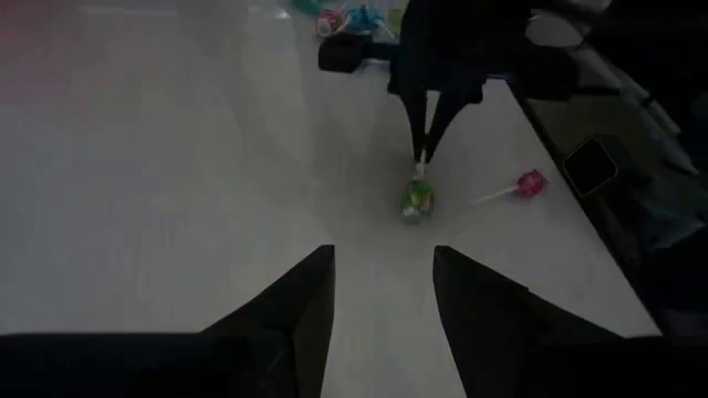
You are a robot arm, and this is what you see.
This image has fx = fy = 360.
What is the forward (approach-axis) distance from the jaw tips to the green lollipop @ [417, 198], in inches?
6.7 inches.
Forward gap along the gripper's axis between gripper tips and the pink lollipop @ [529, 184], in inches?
8.3 inches.
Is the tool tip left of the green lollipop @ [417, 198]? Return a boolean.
True
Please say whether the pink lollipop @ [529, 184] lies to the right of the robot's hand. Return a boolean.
True
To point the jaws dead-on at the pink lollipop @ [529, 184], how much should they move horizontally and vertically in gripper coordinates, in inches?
Right by 5.7 inches / down by 1.5 inches.
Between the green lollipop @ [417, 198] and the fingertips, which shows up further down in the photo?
The fingertips.
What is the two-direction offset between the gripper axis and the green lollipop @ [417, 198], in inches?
Right by 1.5 inches / down by 1.5 inches.
